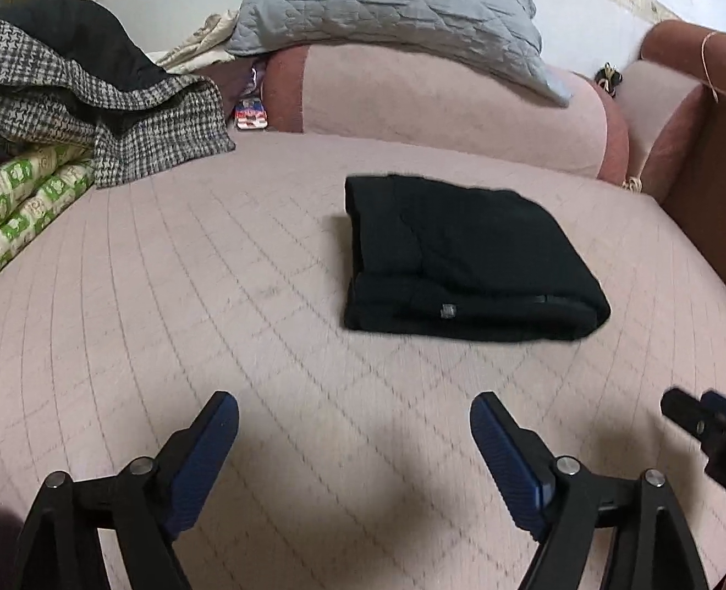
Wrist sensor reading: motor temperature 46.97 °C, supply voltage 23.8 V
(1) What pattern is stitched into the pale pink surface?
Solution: Crossing diagonal lines
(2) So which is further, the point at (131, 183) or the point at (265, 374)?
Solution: the point at (131, 183)
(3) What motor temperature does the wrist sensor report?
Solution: 46.97 °C
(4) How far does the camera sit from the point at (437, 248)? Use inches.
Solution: 8.2 inches
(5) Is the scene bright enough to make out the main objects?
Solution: Yes, it is well lit
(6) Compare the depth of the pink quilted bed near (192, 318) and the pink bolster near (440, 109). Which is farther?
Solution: the pink bolster
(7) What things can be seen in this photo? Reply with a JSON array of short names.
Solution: ["folded black cloth", "pink quilted surface", "pink bolsters", "grey quilted fabric", "black and white woven garment", "green and white patterned fabric", "small red, white and blue item", "robot grippers"]
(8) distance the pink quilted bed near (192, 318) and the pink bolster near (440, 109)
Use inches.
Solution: 21.1 inches
